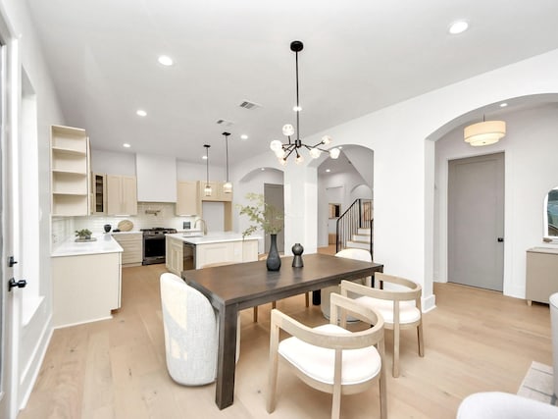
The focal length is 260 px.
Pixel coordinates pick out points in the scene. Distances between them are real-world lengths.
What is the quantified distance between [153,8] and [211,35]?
461mm

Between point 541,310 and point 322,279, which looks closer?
point 322,279

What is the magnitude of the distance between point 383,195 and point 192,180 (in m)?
5.69

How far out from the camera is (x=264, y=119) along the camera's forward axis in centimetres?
421

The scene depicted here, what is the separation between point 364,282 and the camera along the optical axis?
9.75 feet

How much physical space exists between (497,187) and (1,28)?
19.0 feet

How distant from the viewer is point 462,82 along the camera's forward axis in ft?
9.69

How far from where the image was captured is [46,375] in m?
2.05

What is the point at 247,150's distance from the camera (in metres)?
6.21

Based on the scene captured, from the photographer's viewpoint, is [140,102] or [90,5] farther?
[140,102]

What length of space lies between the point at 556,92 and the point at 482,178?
2177mm

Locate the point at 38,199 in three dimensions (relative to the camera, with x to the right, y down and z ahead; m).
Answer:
(-2.03, -0.08, 2.20)

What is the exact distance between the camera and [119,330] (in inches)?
113

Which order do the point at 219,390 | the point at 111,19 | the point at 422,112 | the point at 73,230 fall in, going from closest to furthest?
the point at 219,390
the point at 111,19
the point at 422,112
the point at 73,230

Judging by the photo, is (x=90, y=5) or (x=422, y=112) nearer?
(x=90, y=5)

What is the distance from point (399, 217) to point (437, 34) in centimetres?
211

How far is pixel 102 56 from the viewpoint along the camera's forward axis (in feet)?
8.30

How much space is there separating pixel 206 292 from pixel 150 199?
5.56m

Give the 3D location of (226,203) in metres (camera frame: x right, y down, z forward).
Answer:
(-1.66, -0.19, 8.13)

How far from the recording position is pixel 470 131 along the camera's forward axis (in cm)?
310

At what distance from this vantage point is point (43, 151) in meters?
2.48

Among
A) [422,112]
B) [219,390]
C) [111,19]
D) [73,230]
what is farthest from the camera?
[73,230]

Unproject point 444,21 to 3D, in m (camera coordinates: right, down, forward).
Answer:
(1.32, -1.50, 2.05)
